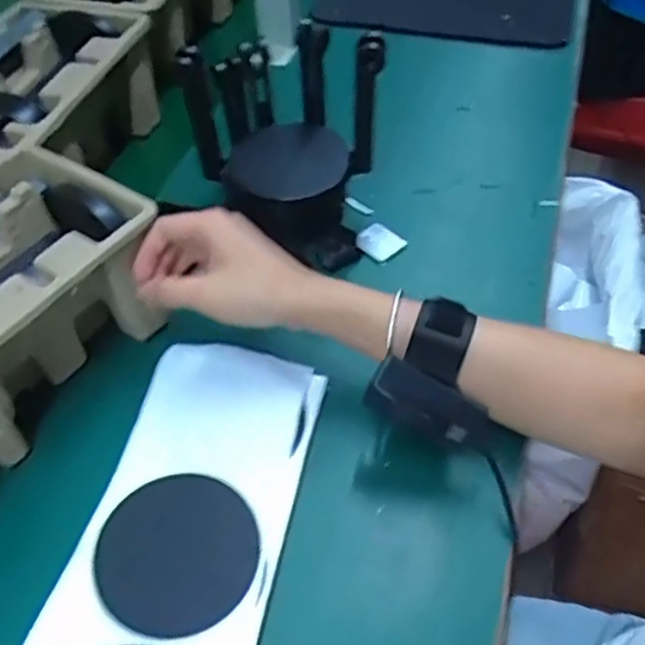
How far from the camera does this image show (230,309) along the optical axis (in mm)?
441

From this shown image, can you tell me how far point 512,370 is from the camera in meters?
0.434

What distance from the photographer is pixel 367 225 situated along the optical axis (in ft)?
1.923

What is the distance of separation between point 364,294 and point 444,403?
88mm

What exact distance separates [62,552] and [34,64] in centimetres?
43.7

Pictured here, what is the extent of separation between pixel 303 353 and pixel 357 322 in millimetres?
60

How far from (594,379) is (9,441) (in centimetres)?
36.8

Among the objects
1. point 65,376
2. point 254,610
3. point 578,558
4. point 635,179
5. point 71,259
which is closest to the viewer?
point 254,610

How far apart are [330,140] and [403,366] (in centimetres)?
23.7

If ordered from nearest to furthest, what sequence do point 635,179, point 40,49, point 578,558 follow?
point 40,49 < point 578,558 < point 635,179

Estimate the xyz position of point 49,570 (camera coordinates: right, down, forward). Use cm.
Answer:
(-18.6, 16.9, 46.9)

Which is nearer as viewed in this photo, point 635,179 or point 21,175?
point 21,175

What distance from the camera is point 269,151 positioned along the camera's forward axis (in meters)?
0.601

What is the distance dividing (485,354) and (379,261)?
0.157 m

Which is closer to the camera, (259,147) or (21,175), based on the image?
(21,175)

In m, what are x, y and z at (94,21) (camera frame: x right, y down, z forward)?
(-0.212, -0.281, 0.642)

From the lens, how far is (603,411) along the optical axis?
1.370 feet

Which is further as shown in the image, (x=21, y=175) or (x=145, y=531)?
(x=21, y=175)

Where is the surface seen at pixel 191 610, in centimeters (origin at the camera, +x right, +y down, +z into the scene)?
(-7.2, 15.8, 37.7)

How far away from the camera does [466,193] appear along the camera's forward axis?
61.1cm

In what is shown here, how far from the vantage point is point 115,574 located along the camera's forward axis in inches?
15.41

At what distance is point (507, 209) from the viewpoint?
0.595 metres

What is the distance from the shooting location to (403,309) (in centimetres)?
44.1
